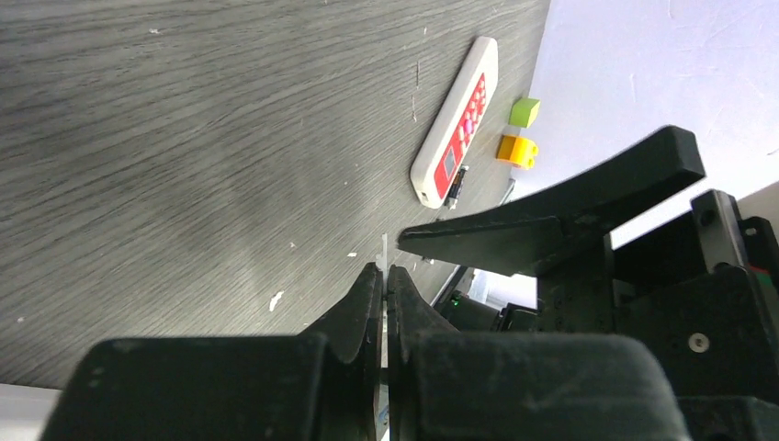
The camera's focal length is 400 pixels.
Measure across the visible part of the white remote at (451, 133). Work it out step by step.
Actual span ≈ 13.9 cm
Opposite edges: (420, 200), (495, 39)
Span in pixels = √((495 - 420)² + (200 - 39)²) = 178 px
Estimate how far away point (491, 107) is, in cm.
41.2
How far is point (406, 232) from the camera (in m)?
0.187
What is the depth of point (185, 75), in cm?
11.2
